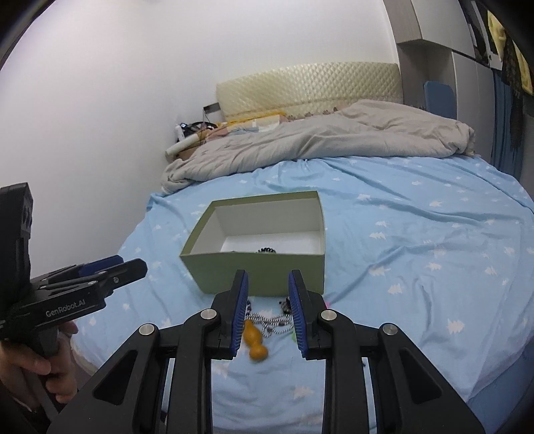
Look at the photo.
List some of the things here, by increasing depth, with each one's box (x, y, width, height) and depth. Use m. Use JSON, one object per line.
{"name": "orange gourd", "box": [242, 319, 26, 43], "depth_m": 0.273}
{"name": "silver bead chain", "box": [245, 312, 49, 26], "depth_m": 0.304}
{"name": "green box", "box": [180, 191, 145, 105], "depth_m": 0.492}
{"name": "beige blanket", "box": [162, 100, 313, 94], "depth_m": 0.936}
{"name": "cream quilted headboard", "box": [217, 62, 186, 59], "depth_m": 1.542}

